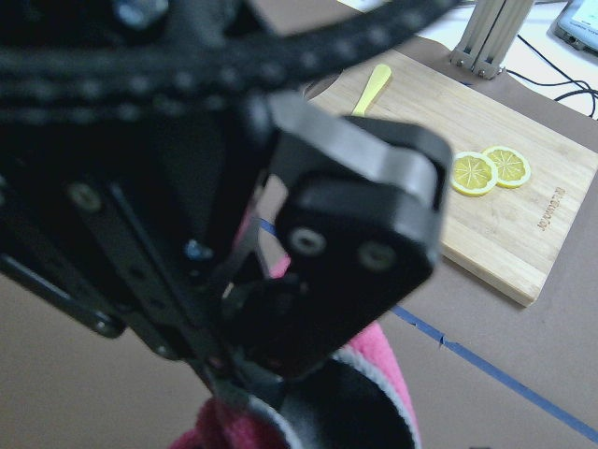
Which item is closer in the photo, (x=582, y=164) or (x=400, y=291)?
(x=400, y=291)

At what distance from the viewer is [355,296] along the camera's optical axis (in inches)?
3.46

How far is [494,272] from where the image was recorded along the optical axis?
428 millimetres

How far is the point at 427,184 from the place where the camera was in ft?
0.273

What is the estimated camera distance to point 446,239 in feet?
1.462

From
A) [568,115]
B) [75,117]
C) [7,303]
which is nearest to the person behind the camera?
[75,117]

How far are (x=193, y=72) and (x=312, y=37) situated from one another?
0.70 inches

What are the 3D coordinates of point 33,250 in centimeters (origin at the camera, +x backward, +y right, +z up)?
(-10.1, -6.3, -0.6)

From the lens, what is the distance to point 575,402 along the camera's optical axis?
381 millimetres

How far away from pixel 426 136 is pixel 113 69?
2.36 inches

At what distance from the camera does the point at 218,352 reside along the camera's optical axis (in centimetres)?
12.2

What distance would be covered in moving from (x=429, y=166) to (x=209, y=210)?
45 mm

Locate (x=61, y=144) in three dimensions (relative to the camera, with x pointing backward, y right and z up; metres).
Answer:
(-0.074, -0.041, 0.013)

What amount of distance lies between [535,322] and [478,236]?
3.86 inches

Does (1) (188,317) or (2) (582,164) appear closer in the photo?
(1) (188,317)

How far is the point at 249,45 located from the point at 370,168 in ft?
0.102

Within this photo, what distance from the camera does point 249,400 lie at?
138mm

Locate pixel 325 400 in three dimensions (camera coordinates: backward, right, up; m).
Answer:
(-0.171, 0.010, -0.070)

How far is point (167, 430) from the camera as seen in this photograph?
34.7 centimetres

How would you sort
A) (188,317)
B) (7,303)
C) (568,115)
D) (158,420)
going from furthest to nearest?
(568,115) > (7,303) > (158,420) > (188,317)

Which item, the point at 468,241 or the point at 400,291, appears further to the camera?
the point at 468,241

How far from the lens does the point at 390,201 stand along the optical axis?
0.077 metres
